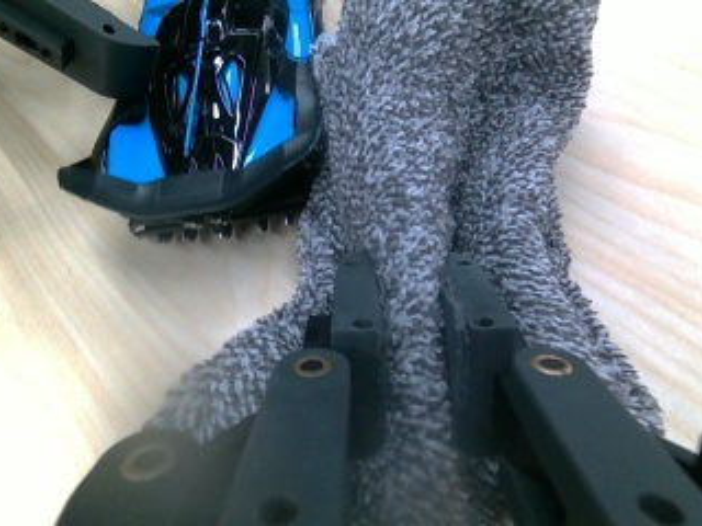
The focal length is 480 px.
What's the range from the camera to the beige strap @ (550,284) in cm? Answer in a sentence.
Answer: I'd need a view that shows the beige strap, and this one doesn't.
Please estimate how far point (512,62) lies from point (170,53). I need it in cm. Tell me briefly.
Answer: Straight-line distance, point (512,62) to point (170,53): 10.2 cm.
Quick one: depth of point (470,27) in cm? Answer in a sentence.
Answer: From the lens, point (470,27) is about 9.6 cm away.
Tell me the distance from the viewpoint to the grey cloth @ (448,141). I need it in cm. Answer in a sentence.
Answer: The grey cloth @ (448,141) lies at roughly 9.2 cm from the camera.
